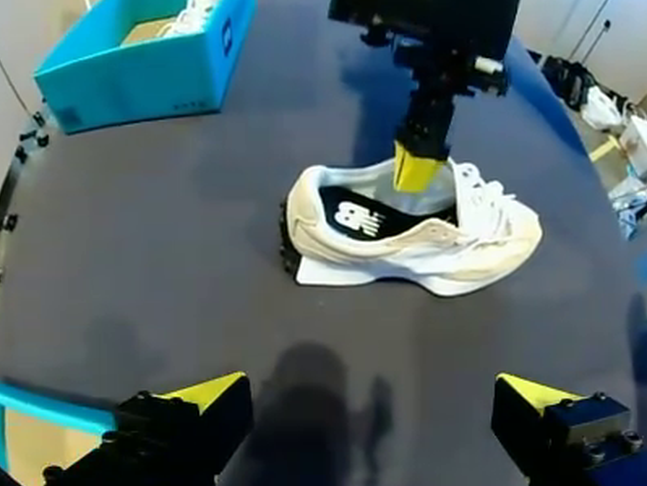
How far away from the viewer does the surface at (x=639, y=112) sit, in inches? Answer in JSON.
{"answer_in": 69.0}
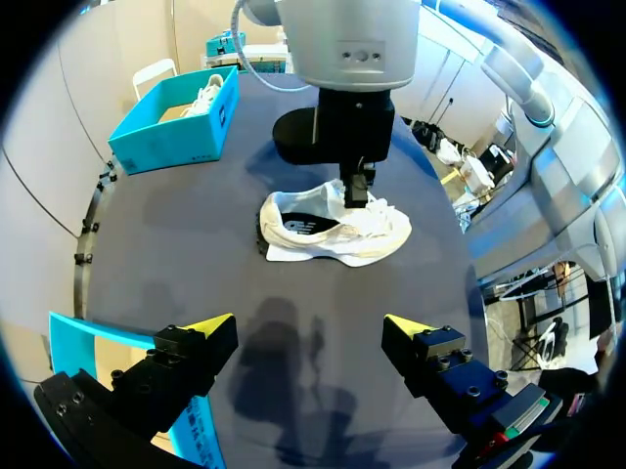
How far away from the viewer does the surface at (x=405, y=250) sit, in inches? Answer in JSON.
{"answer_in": 16.3}
